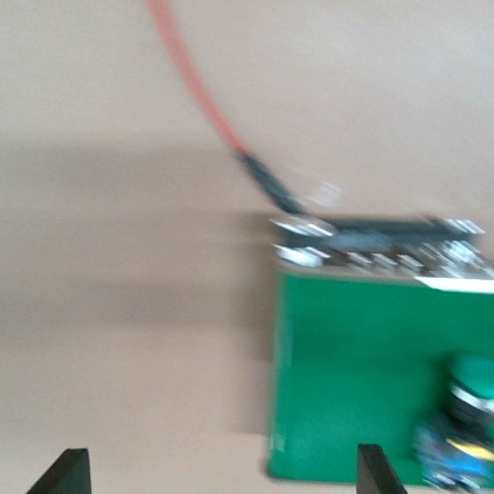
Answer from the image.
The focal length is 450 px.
Horizontally, the green-capped button at (486, 378) is offset from the gripper to the right.
For the fingertips to be even with the green-capped button at (486, 378), the arm must advance 10 centimeters.
